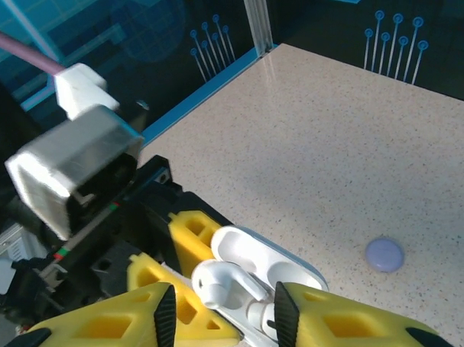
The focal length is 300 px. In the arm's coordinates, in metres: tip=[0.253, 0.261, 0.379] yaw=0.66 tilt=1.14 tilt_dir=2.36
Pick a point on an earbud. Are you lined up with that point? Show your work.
Earbud: pixel (213, 276)
Going straight down, the gripper lands at: (257, 333)
Offset right in the picture ≈ -0.016 m
Offset up in the picture ≈ 0.023 m
Picture right, in the arm's axes = (cos(yaw), sin(yaw)) = (cos(0.66), sin(0.66)) = (0.790, 0.613)
Picture up, in the arm's axes = (-sin(yaw), cos(yaw)) = (-0.613, 0.790)
Move = offset right × picture right + offset up × picture up = -0.016 × (0.790, 0.613) + 0.023 × (-0.613, 0.790) = (-0.027, 0.008) m
New position = tip + move = (0.253, 0.261) + (-0.027, 0.008) = (0.226, 0.269) m
Distance to move = √((-0.027)² + 0.008²) = 0.028 m
Lined up (within 0.02 m)? 0.028 ≥ 0.02, so no
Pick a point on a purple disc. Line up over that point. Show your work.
Purple disc: pixel (384, 255)
Going straight down, the gripper lands at: (257, 333)
Offset right in the picture ≈ 0.135 m
Offset up in the picture ≈ 0.151 m
Picture right, in the arm's axes = (cos(yaw), sin(yaw)) = (cos(0.66), sin(0.66)) = (0.790, 0.613)
Picture up, in the arm's axes = (-sin(yaw), cos(yaw)) = (-0.613, 0.790)
Move = offset right × picture right + offset up × picture up = 0.135 × (0.790, 0.613) + 0.151 × (-0.613, 0.790) = (0.014, 0.202) m
New position = tip + move = (0.253, 0.261) + (0.014, 0.202) = (0.267, 0.463) m
Distance to move = √(0.014² + 0.202²) = 0.202 m
Lined up before moving (within 0.02 m)? 0.202 ≥ 0.02, so no
